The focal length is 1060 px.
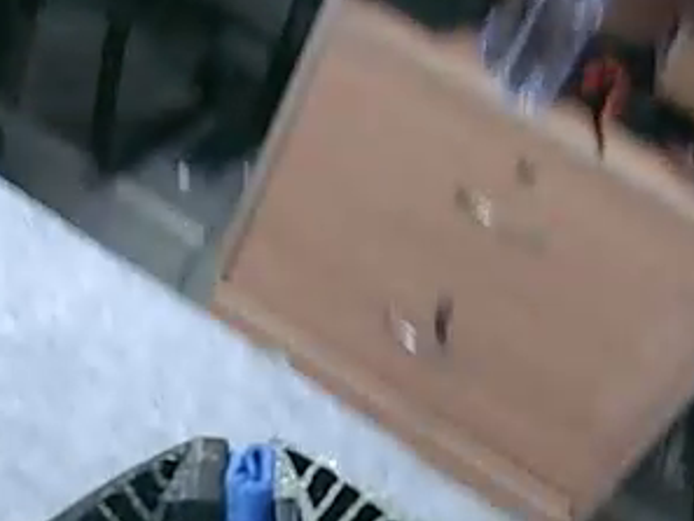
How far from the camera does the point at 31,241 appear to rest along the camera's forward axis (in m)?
0.466

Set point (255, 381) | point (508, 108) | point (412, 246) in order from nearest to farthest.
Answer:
point (255, 381) → point (508, 108) → point (412, 246)

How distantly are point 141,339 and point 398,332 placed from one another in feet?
2.988

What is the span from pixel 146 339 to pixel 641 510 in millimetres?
1416

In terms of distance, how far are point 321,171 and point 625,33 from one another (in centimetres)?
40.5

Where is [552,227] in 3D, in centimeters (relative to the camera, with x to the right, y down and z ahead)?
(22.7, -3.6, 119.7)

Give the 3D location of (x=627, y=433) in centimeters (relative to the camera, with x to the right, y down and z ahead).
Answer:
(33.2, 20.5, 128.7)

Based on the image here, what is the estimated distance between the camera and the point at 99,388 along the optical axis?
0.418m

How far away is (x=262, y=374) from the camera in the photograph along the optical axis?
0.458 metres

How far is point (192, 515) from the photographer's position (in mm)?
112

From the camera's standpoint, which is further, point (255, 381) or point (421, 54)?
point (421, 54)

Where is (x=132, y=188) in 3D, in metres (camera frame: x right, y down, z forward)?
(-0.382, -0.129, 1.871)

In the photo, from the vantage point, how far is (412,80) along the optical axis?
1.184 m

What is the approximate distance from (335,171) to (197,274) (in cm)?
55.7

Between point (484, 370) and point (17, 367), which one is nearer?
point (17, 367)

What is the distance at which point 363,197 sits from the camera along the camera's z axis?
4.176 feet

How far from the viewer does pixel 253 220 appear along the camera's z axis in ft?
4.434

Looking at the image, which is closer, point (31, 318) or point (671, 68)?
point (31, 318)

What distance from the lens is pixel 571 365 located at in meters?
1.270

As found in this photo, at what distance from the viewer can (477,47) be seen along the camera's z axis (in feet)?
4.031

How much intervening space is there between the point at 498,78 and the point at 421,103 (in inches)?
3.67

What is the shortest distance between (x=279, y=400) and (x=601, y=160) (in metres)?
0.771

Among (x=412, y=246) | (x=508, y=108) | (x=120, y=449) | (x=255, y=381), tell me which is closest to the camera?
(x=120, y=449)
